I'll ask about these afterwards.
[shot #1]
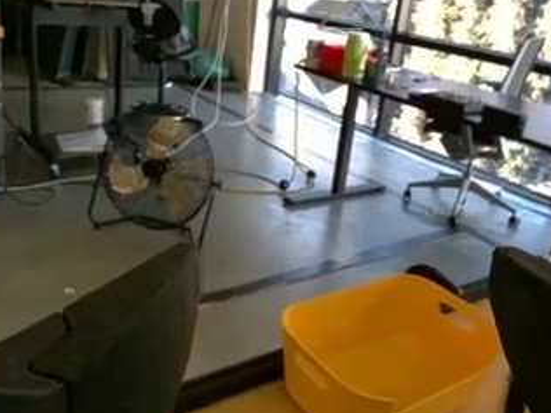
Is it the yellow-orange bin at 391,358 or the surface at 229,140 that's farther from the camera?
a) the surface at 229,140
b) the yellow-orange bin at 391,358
a
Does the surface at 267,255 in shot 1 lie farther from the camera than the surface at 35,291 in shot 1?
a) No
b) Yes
b
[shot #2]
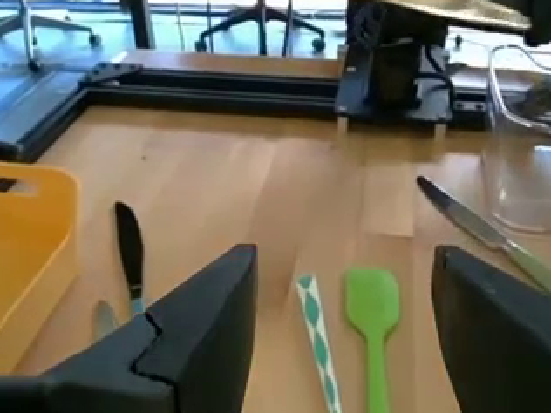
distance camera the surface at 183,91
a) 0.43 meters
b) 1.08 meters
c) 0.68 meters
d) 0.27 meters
c
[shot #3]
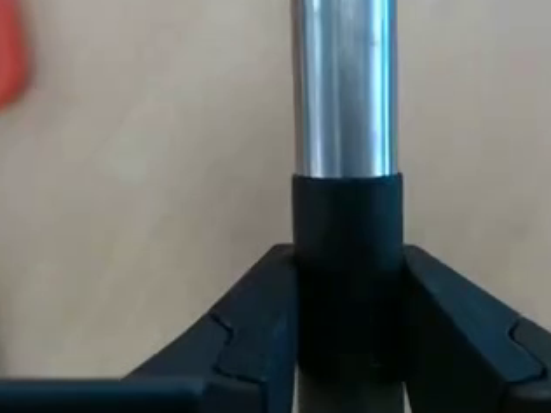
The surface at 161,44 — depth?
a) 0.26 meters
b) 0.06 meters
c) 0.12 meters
c
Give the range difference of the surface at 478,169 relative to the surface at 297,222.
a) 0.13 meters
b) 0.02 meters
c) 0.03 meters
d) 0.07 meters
c
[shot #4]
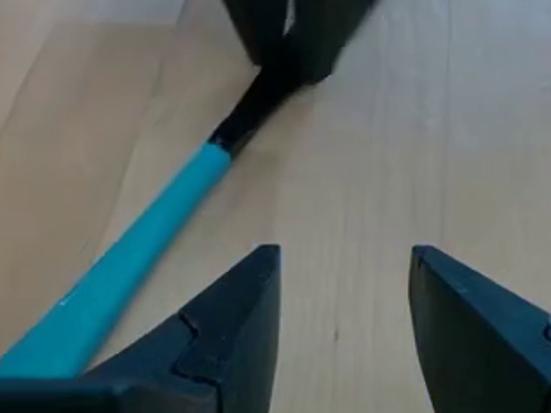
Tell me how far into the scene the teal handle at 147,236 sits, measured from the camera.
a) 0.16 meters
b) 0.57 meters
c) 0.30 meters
a
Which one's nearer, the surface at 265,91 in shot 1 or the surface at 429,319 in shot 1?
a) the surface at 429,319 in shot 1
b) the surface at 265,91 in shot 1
a
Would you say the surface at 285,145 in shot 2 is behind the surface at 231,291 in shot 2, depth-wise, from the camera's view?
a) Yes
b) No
a
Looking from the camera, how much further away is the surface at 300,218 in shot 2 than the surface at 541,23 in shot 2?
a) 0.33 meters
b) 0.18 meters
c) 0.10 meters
b
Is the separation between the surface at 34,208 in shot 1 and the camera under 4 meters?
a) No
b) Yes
b
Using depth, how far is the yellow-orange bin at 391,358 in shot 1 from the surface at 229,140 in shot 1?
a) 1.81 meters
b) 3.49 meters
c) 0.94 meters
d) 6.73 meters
b
